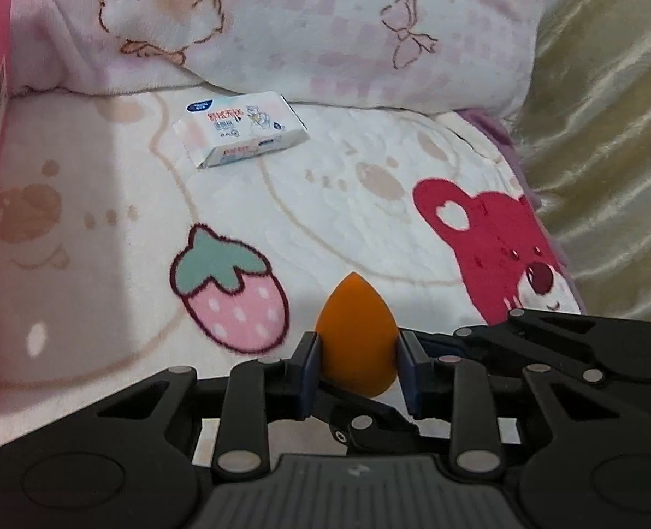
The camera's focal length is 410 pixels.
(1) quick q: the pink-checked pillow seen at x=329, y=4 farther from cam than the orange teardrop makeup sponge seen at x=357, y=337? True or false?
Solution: True.
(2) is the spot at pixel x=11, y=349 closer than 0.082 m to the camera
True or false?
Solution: False.
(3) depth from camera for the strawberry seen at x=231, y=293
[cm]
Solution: Approximately 23.1 cm.
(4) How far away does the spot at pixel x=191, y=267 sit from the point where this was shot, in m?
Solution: The camera is 0.227 m from the spot at pixel x=191, y=267.
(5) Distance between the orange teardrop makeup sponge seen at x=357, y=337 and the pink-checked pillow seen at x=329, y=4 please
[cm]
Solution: Straight line: 26.1 cm.
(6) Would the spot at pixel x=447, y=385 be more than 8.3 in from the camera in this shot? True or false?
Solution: False.
